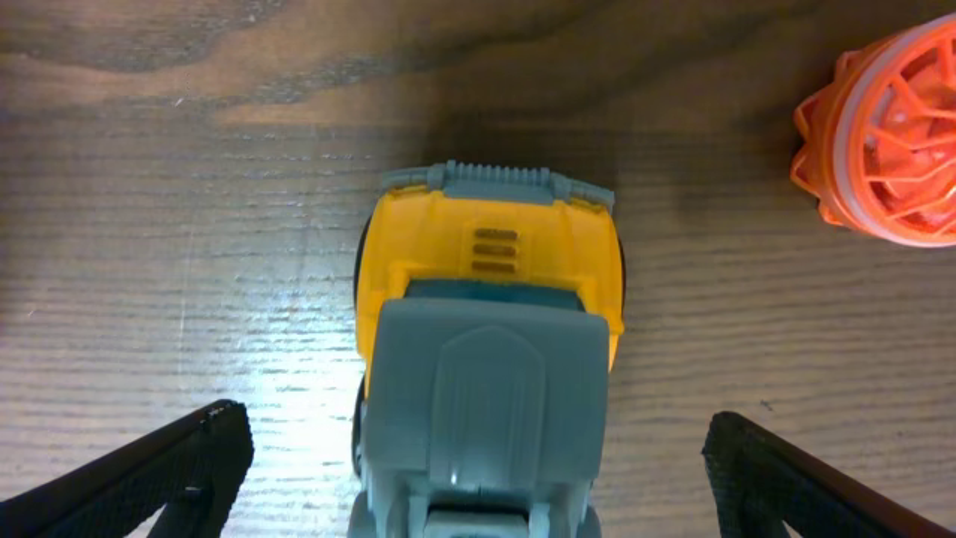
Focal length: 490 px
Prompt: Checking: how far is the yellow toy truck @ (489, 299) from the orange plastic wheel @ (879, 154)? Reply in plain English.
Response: The actual distance between the yellow toy truck @ (489, 299) and the orange plastic wheel @ (879, 154) is close to 100 mm.

